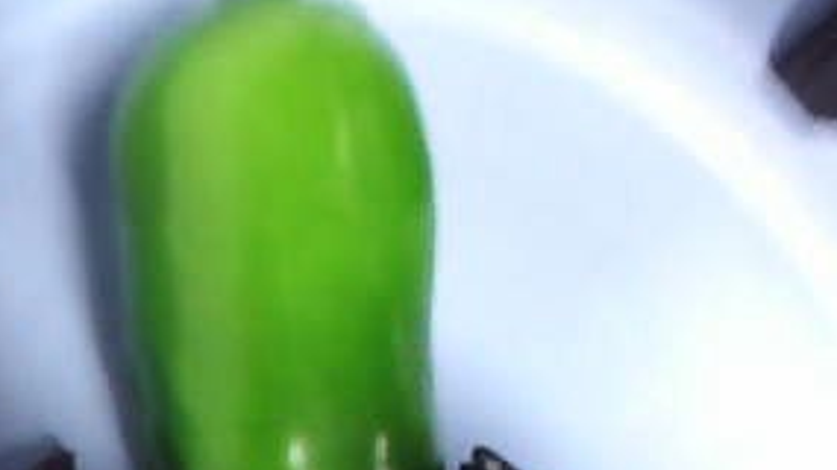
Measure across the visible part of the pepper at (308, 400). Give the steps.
Real size ≈ 2.9 cm
Edges: (140, 415), (433, 389)
Apparent size = √((433 - 140)² + (415 - 389)²) = 294 px
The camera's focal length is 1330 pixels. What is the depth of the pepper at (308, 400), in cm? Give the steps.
Depth = focal length · real size / apparent size = 1330 · 2.9 / 294 = 13.1 cm
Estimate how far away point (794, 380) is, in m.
0.179
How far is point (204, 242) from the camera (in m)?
0.126
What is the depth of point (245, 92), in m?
0.127
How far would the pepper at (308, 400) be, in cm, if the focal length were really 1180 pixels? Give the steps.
Depth = focal length · real size / apparent size = 1180 · 2.9 / 294 = 11.6 cm
